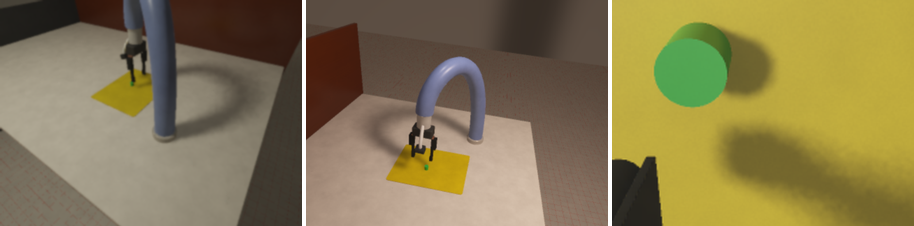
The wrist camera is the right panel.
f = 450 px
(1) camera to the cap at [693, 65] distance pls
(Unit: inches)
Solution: 4.4 inches
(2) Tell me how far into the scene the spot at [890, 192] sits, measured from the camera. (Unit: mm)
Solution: 149 millimetres
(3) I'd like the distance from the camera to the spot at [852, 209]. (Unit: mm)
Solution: 152 millimetres
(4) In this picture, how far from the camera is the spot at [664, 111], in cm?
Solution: 13.7 centimetres
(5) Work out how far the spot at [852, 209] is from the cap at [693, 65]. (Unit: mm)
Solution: 76 millimetres
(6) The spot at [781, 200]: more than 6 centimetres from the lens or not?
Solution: yes
